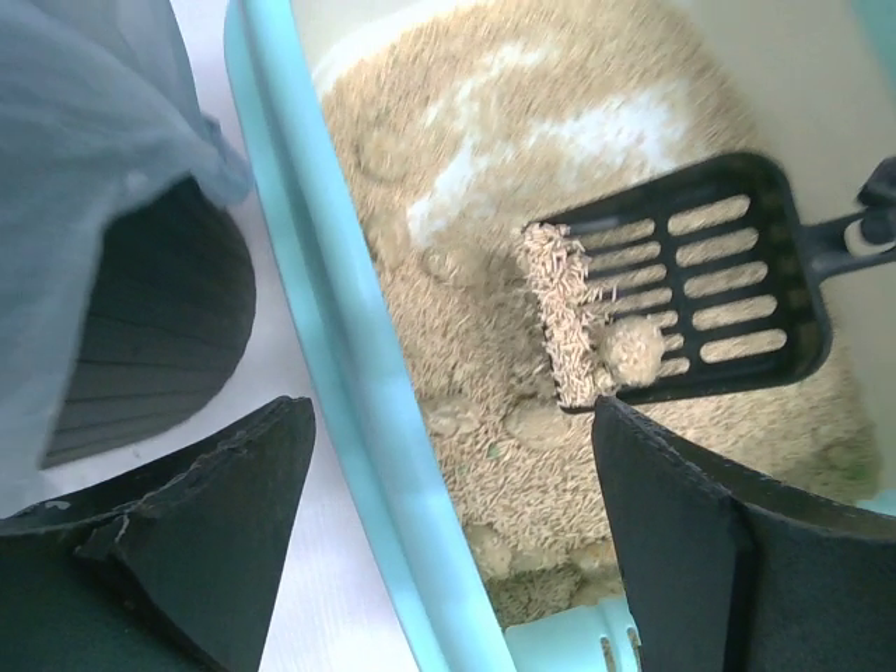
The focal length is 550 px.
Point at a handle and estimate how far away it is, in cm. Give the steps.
Pixel: (826, 245)
Endpoints: (846, 216), (860, 269)
Size in pixels = √((860 − 846)² + (269 − 216)²) = 55 px
Actual size ≈ 2.1 cm
Depth = focal length × actual size / size in pixels = 550 × 2.1 / 55 = 21.0 cm
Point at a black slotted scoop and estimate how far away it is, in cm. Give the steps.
Pixel: (704, 251)
Endpoints: (707, 162), (788, 383)
Size in pixels = √((788 − 707)² + (383 − 162)²) = 235 px
Actual size ≈ 10.0 cm
Depth = focal length × actual size / size in pixels = 550 × 10.0 / 235 = 23.4 cm
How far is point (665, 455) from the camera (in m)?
0.10
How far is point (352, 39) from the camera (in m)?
0.35
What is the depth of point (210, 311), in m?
0.27
